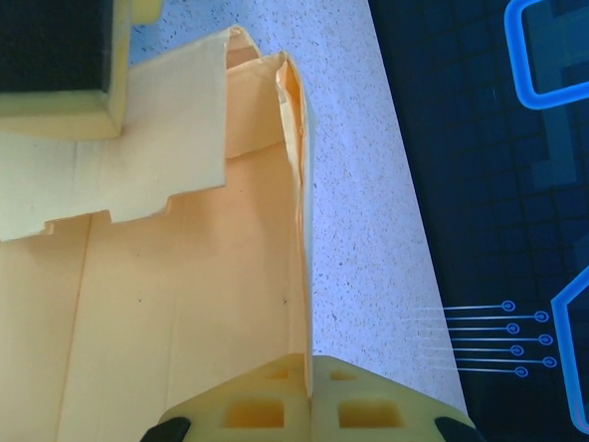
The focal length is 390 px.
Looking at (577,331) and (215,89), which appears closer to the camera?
(215,89)

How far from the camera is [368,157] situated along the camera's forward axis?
1.384ft

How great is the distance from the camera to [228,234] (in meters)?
0.141

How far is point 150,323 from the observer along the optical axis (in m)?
0.143

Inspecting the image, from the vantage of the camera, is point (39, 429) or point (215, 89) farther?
point (39, 429)

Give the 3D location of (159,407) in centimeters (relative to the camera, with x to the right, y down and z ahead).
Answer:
(-4.7, 6.5, 13.5)

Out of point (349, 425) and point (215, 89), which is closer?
point (349, 425)

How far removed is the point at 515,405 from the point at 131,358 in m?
0.644

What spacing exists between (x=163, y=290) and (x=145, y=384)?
0.111ft

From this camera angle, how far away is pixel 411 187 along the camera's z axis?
0.529 meters

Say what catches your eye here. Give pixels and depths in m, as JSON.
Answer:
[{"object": "dark blue side panel", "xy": [522, 235], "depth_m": 0.507}]

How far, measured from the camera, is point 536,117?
46.1 centimetres

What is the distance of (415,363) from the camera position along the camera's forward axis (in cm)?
45.0

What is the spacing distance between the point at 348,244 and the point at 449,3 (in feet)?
1.108

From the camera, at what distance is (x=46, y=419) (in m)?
0.141

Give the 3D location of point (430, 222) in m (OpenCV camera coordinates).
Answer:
(0.199, 0.002, 0.564)

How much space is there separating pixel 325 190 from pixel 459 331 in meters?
0.398

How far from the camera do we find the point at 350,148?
387 mm
